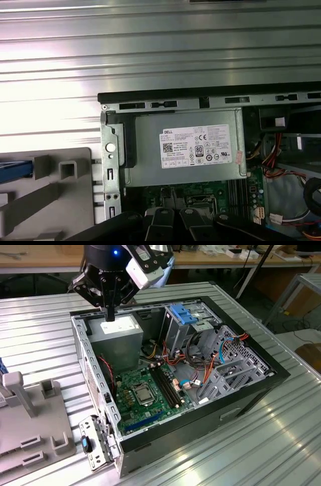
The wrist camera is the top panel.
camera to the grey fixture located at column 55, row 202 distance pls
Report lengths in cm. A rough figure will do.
36 cm
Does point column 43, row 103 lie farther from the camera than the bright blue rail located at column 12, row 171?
yes
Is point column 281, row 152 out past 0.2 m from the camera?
yes
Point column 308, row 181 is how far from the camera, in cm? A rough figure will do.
31 cm
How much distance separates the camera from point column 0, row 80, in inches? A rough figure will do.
15 in
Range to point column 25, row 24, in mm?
378 mm
